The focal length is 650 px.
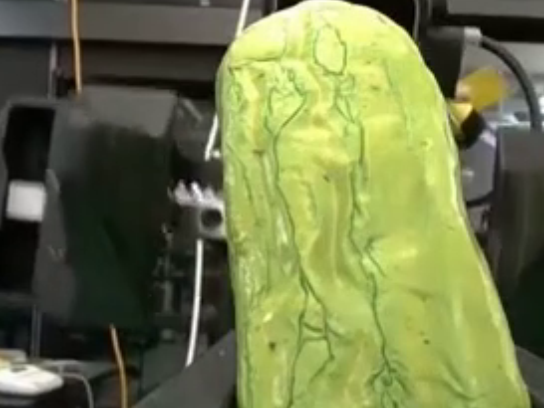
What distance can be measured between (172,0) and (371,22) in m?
3.207

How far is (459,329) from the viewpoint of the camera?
8.0 centimetres

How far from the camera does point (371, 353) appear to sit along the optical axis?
0.079 m

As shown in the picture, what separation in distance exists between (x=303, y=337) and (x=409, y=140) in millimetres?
32

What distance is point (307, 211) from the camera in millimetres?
88

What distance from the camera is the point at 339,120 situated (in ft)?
0.305

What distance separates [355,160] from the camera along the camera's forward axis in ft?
0.296

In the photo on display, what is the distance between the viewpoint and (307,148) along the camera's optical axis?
9.2 centimetres

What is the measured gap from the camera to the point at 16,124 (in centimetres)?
18.0

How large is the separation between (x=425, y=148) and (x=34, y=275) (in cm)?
12.1

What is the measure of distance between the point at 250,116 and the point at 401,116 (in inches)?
0.88

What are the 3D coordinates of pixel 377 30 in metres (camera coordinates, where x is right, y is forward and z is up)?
(0.017, 0.102, 0.027)

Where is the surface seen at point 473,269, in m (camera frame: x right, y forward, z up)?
(0.027, 0.085, -0.009)

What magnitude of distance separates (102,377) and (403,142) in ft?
7.384

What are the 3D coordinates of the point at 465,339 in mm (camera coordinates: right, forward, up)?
(25, 79, -17)

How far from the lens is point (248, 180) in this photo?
0.309ft

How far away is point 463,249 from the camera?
0.086 meters
